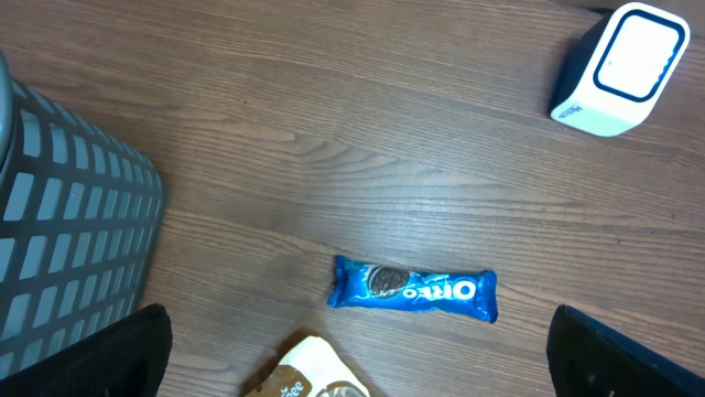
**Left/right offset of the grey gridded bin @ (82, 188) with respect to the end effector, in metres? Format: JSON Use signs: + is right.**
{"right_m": -0.18}

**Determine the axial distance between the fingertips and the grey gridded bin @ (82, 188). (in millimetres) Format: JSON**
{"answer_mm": 146}

